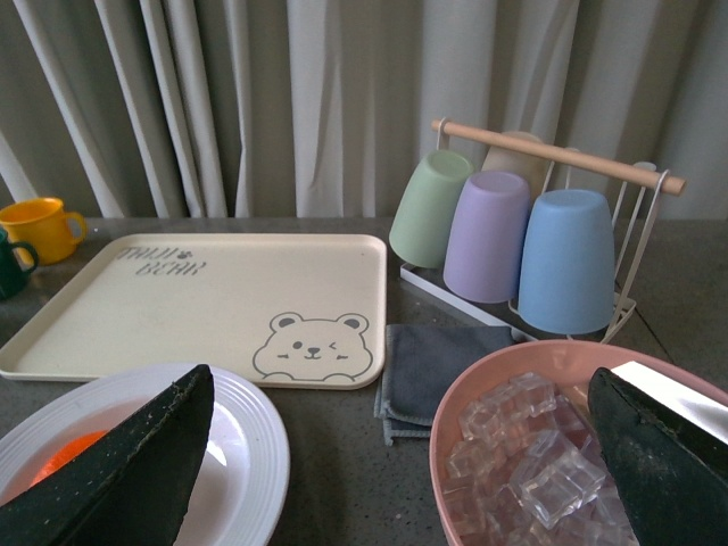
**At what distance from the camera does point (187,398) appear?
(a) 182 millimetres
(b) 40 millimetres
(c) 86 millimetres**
c

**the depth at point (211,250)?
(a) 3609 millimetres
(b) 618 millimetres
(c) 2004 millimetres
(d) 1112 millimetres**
b

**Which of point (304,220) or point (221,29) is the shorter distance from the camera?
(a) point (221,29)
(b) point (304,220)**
a

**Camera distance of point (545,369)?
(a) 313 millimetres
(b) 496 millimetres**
a

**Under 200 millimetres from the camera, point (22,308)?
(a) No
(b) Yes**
a

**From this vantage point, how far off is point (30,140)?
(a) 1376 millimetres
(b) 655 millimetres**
b

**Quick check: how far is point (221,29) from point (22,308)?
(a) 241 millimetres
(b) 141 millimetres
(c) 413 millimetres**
c

